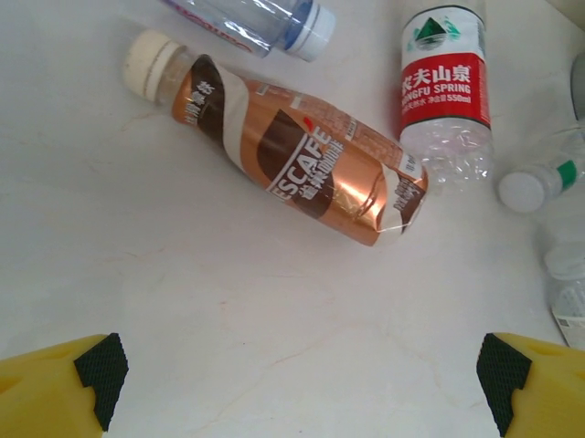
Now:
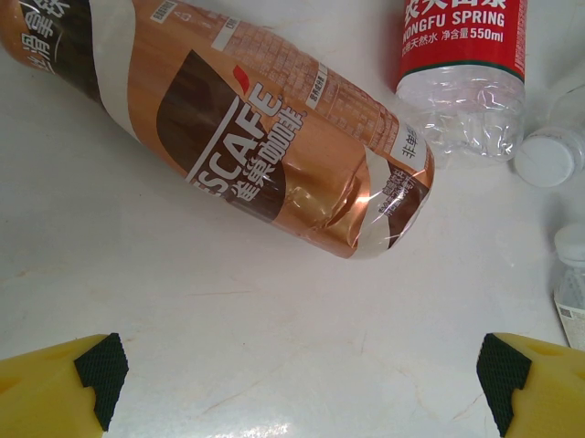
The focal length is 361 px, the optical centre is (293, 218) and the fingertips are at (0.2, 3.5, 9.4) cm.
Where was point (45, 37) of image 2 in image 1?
[199, 104]
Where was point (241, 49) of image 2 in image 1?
[307, 108]
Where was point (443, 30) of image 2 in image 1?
[429, 97]
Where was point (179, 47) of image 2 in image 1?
[272, 108]
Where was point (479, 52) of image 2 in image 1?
[455, 110]
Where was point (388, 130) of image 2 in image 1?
[396, 154]
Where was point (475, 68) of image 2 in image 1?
[454, 120]
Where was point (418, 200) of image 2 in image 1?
[418, 199]
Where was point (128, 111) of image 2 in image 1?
[240, 145]
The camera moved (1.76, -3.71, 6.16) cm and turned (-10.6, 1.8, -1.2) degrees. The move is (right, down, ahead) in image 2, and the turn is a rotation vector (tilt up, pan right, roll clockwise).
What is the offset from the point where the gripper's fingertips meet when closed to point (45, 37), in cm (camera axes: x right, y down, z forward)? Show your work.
Same point in image 1: (199, 104)
Lens distortion: small
Corrected for the turn = (199, 104) rotated by (10.6, -1.8, 1.2) degrees = (182, 21)
Shift in x = 182 - 45 = 137 px
Pixels from centre = 182 - 293 = -111 px
Depth = (focal length * move right - pixels from centre * move ahead) / shift = (361 * 1.76 - (-111) * 6.16) / 137 = (635.36 - (-683.76)) / 137 = 1319.12 / 137 = 9.6 cm
Right of the camera = (x - centre x) * depth / focal length = (45 - 293) * 9.6 / 361 = -6.6 cm
Down from the camera = (y - centre y) * depth / focal length = (37 - 218) * 9.6 / 361 = -4.8 cm
Offset = (right, down, depth) - fingertips = (-6.6, -4.8, 9.6) - (0.2, 3.5, 9.4) = (-6.8, -8.3, 0.2) cm
Is that point where the fingertips would close? no
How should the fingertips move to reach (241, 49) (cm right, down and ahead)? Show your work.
Same point in image 1: (307, 108)
Lens distortion: small
Corrected for the turn = (307, 108) rotated by (10.6, -1.8, 1.2) degrees = (299, 30)
Shift in x = 299 - 241 = 58 px
Pixels from centre = 299 - 293 = 6 px
Depth = (focal length * move right - pixels from centre * move ahead) / shift = (361 * 1.76 - 6 * 6.16) / 58 = (635.36 - 36.96) / 58 = 598.4 / 58 = 10.3 cm
Right of the camera = (x - centre x) * depth / focal length = (241 - 293) * 10.3 / 361 = -1.5 cm
Down from the camera = (y - centre y) * depth / focal length = (49 - 218) * 10.3 / 361 = -4.8 cm
Offset = (right, down, depth) - fingertips = (-1.5, -4.8, 10.3) - (0.2, 3.5, 9.4) = (-1.7, -8.3, 0.9) cm
Is that point where the fingertips would close? no
